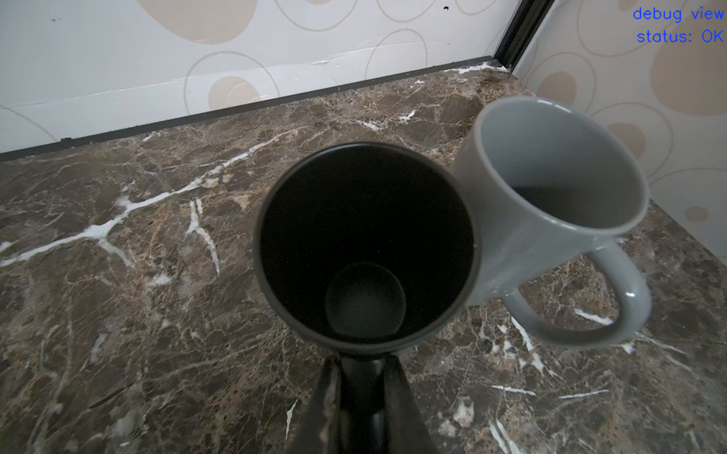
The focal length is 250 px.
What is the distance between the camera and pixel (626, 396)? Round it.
about 7 inches

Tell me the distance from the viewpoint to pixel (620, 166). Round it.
about 5 inches

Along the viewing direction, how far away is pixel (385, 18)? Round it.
about 12 inches

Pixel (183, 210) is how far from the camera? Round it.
about 8 inches

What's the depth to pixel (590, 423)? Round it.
about 7 inches

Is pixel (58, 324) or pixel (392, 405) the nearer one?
pixel (392, 405)

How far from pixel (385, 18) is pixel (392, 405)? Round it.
about 15 inches

